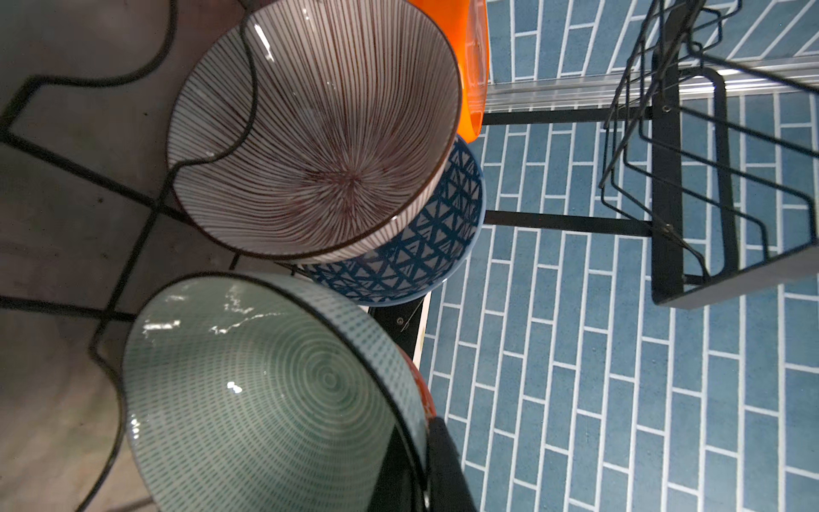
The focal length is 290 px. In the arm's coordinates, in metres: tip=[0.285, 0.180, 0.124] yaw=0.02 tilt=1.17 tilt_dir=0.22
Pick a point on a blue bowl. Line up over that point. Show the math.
Blue bowl: pixel (448, 222)
Spot straight below the gripper: (244, 371)
Error right in the image ≈ 0.091 m
Error up in the image ≈ 0.051 m
Image right, in the arm's axes = (cos(yaw), sin(yaw)) = (cos(0.02), sin(0.02)) = (1.000, 0.020)
Image up, in the arm's axes = (-sin(yaw), cos(yaw)) = (-0.020, 1.000)
Move = error right × image right + error up × image up = 0.091 × (1.000, 0.020) + 0.051 × (-0.020, 1.000) = (0.090, 0.053) m
Target = tip + move = (0.285, 0.180) + (0.090, 0.053) = (0.375, 0.233) m
Distance to move = √(0.090² + 0.053²) = 0.104 m
Lined up to begin with (within 0.02 m)? 0.104 ≥ 0.02, so no
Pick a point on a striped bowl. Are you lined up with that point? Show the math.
Striped bowl: pixel (331, 176)
Spot straight below the gripper: (244, 371)
Error right in the image ≈ 0.056 m
Error up in the image ≈ 0.075 m
Image right, in the arm's axes = (cos(yaw), sin(yaw)) = (cos(0.02), sin(0.02)) = (1.000, 0.020)
Image up, in the arm's axes = (-sin(yaw), cos(yaw)) = (-0.020, 1.000)
Move = error right × image right + error up × image up = 0.056 × (1.000, 0.020) + 0.075 × (-0.020, 1.000) = (0.054, 0.076) m
Target = tip + move = (0.285, 0.180) + (0.054, 0.076) = (0.339, 0.256) m
Distance to move = √(0.054² + 0.076²) = 0.093 m
Lined up (within 0.02 m)? 0.093 ≥ 0.02, so no
